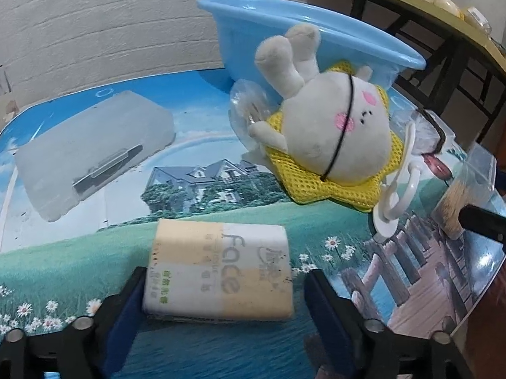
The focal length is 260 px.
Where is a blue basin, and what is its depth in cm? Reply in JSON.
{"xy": [338, 37], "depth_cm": 13.6}
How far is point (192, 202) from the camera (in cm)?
15.8
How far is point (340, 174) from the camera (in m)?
0.151
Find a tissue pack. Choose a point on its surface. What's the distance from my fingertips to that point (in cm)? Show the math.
Where the fingertips would meet: pixel (227, 270), depth ≈ 13.1 cm
Tissue pack: pixel (220, 269), depth ≈ 10.6 cm
Ahead = object depth - fingertip depth = 10.6 - 13.1 = -2.5 cm
Right of the fingertips ≈ -0.3 cm
Down from the fingertips ≈ -0.7 cm
Distance = √(ahead² + right² + down²) = √((-2.5)² + (-0.3)² + (-0.7)²) = 2.6 cm
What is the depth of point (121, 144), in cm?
15.6
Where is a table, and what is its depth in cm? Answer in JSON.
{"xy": [226, 377], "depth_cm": 9.6}
